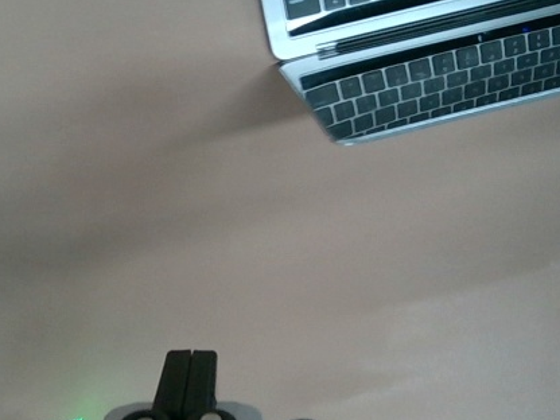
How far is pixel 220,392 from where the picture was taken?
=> 55.4 cm
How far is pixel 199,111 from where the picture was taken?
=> 41.0 cm
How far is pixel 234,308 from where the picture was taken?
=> 50.7 cm
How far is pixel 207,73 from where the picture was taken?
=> 39.7 cm
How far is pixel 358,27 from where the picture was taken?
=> 39.5 cm
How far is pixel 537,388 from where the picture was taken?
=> 61.6 cm
